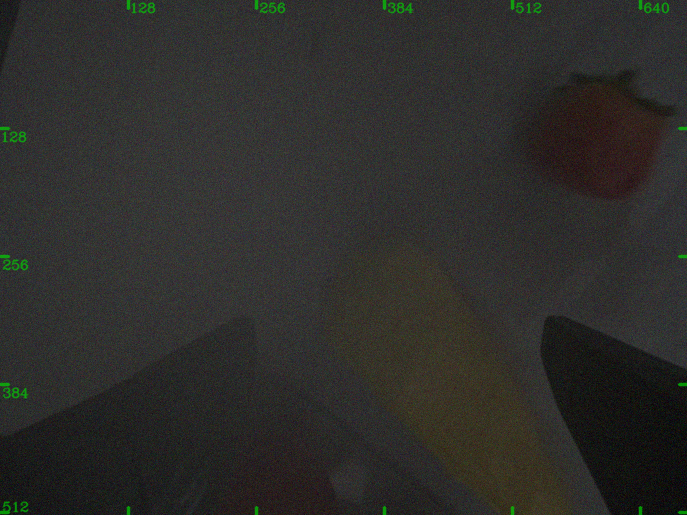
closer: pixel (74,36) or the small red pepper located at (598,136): The small red pepper located at (598,136).
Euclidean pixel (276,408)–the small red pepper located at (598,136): 15 cm.
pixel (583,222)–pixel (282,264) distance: 10 cm.
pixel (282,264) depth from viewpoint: 17 cm.
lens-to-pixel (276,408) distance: 19 cm.
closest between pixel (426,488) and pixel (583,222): Pixel (583,222).
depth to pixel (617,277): 14 cm.
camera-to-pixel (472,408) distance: 13 cm.
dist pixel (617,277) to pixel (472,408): 6 cm.
